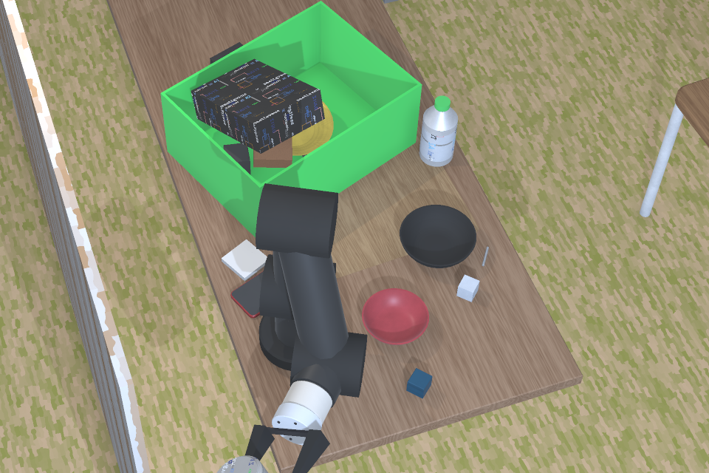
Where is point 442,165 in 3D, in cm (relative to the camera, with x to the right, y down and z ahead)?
(17.5, -14.1, 269.5)

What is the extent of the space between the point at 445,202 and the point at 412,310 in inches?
10.77

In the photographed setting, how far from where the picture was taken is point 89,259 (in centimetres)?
201.9

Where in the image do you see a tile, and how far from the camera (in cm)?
[244,260], 252.8 cm

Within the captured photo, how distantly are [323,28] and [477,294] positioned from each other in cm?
66.0

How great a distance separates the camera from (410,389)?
237.0cm

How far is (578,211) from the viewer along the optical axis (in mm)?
3588

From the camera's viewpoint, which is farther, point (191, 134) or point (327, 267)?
point (191, 134)

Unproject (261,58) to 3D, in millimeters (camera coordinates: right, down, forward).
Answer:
(-187, -357, 2700)

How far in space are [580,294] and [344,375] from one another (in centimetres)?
133.8

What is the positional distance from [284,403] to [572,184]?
65.44 inches

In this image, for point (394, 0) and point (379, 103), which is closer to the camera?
point (379, 103)

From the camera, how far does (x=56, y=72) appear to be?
3829 mm

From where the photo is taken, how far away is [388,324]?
8.069ft

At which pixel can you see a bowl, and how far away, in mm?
(395,316), 2471 mm

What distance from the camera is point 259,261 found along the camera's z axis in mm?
2528

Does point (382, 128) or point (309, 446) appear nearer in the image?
point (309, 446)

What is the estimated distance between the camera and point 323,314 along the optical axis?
2.188 metres

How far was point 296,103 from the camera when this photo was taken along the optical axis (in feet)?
8.208
